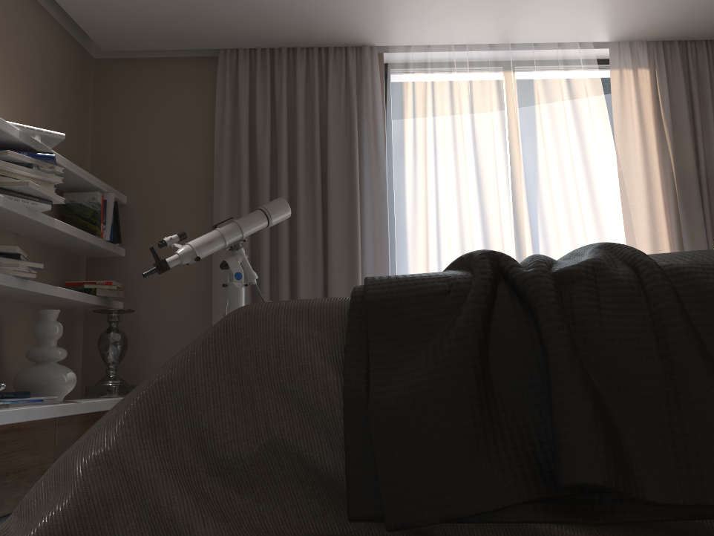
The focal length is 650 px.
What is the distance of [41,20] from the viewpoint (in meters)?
3.72

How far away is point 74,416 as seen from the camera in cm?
299

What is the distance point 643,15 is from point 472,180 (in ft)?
4.56

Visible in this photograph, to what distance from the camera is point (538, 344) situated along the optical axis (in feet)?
2.00

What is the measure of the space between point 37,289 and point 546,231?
274cm

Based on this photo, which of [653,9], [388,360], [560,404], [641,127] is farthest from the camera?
[641,127]

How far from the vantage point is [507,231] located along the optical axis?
13.0ft

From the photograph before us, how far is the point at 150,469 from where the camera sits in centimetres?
64

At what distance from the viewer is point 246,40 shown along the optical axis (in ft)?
13.4

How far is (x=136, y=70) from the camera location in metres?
4.30

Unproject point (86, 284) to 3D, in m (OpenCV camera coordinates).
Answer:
(-1.46, 0.09, 3.73)

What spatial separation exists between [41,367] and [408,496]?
301 centimetres

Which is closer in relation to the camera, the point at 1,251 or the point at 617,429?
the point at 617,429

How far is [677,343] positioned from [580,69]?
3875 mm

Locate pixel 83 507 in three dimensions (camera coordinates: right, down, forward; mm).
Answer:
(-248, 219, 625)

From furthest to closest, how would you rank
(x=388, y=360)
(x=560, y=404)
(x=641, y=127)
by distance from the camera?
(x=641, y=127) → (x=388, y=360) → (x=560, y=404)

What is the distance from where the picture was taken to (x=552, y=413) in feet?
1.80

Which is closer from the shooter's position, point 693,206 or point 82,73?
point 693,206

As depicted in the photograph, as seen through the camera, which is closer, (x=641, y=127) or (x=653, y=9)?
(x=653, y=9)

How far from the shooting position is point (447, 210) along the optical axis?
395 cm

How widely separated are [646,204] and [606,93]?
18.3 m

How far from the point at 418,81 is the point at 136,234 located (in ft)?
6.48

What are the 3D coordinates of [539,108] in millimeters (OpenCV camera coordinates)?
(1145, -1001, 4010)
